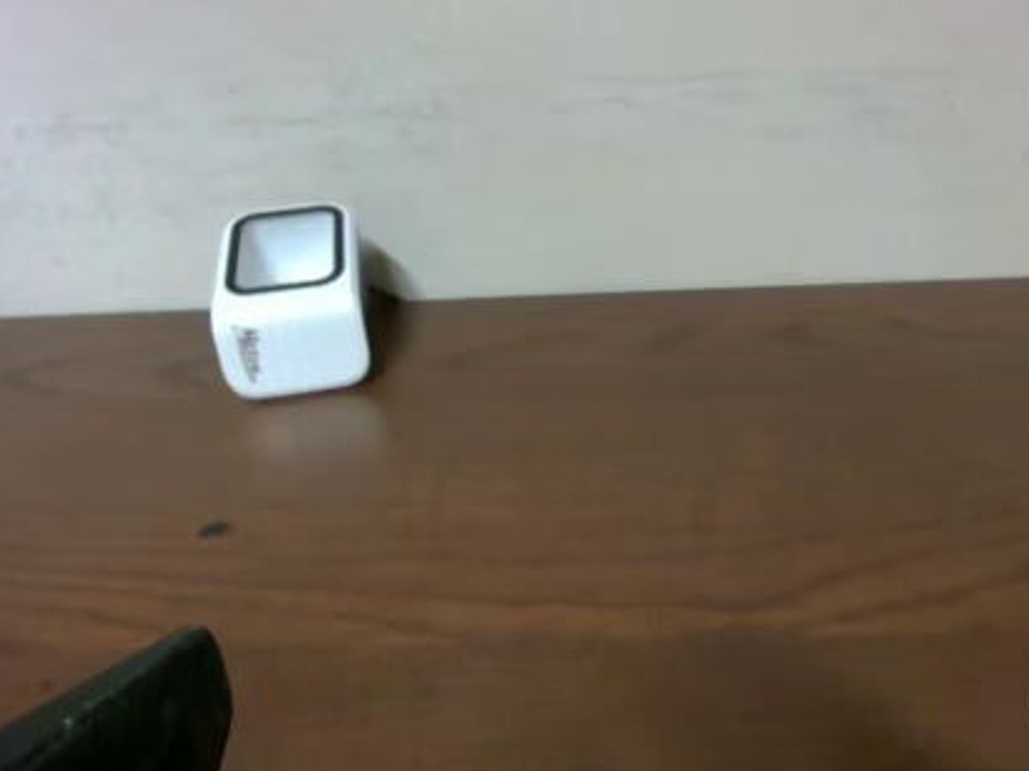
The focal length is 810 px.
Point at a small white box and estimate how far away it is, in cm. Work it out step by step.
Pixel: (291, 293)
Edges: (212, 311), (362, 292)
Span in the image = √((362 - 212)² + (311 - 292)²) = 151 px
True span ≈ 8.6 cm
Depth = focal length × true span / span in the image = 810 × 8.6 / 151 = 46.1 cm
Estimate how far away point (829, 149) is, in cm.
54.7
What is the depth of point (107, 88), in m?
0.541
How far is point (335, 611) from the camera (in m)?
0.339
